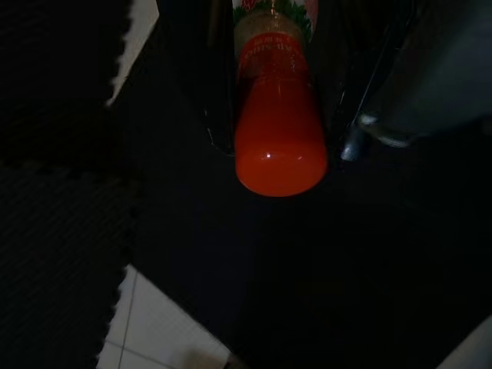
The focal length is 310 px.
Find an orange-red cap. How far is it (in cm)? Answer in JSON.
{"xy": [280, 149], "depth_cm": 7.1}
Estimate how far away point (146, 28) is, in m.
0.749
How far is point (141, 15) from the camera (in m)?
0.751
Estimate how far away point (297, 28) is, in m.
0.095
